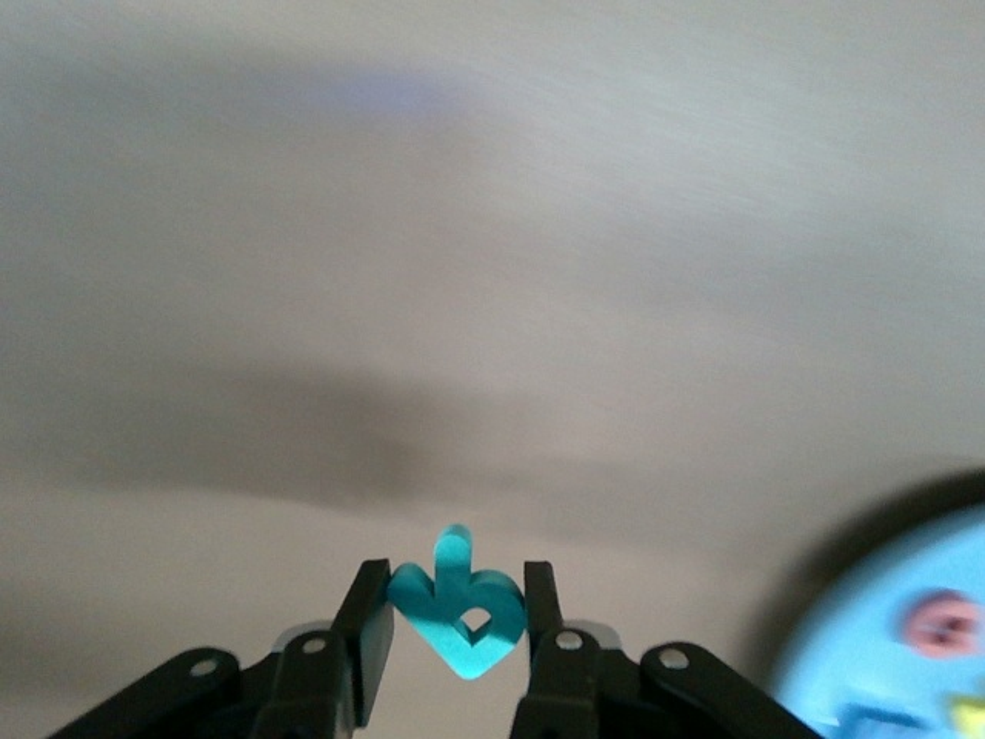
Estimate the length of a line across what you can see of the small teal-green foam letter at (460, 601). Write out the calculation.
Physical span ≈ 2.8 cm
Endpoints: (434, 572), (507, 654)
Span in pixels = √((507 − 434)² + (654 − 572)²) = 110 px
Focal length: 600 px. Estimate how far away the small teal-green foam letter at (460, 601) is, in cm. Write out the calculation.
Depth = focal length × physical span / span in pixels = 600 × 2.8 / 110 = 15.3 cm
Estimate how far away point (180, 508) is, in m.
0.208
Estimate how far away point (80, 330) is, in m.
0.182
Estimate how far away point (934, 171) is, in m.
0.191
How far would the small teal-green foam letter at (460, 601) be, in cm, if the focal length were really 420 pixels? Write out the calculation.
Depth = focal length × physical span / span in pixels = 420 × 2.8 / 110 = 10.7 cm
